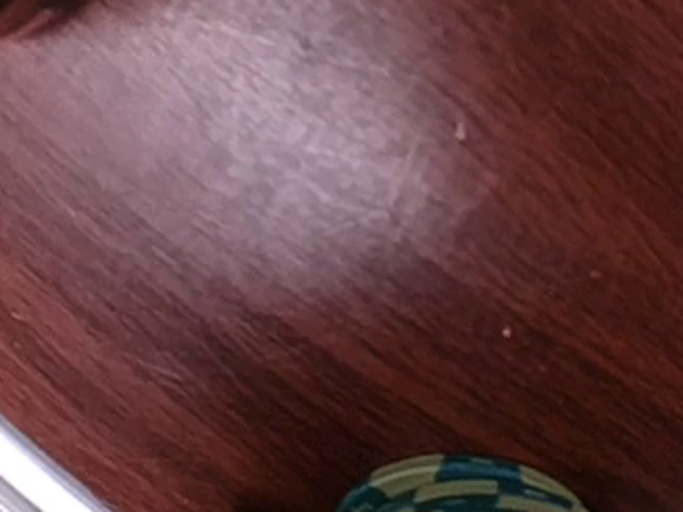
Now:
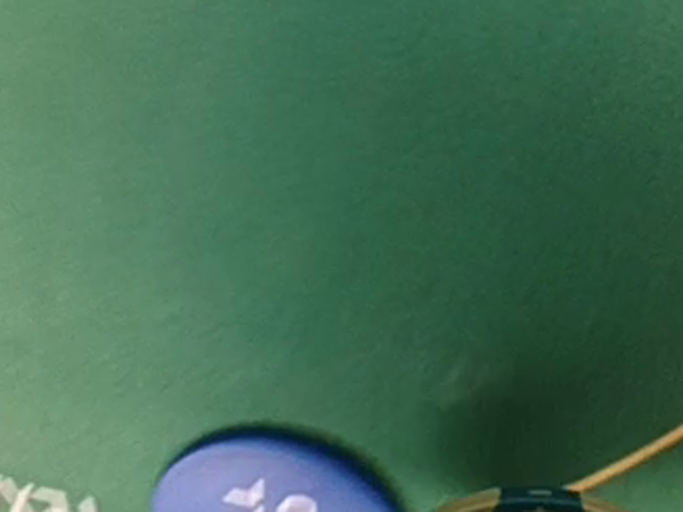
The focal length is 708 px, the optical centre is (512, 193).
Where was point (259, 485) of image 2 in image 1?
out of view
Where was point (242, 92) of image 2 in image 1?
out of view
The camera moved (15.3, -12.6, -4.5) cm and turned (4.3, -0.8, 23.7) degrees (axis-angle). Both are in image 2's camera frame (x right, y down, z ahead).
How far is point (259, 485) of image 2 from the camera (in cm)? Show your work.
In image 1: out of view, so can't triangulate
Depth by eye ~ 10.8 cm
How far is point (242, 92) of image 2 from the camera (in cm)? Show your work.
In image 1: out of view, so can't triangulate
Depth by eye ~ 9.9 cm
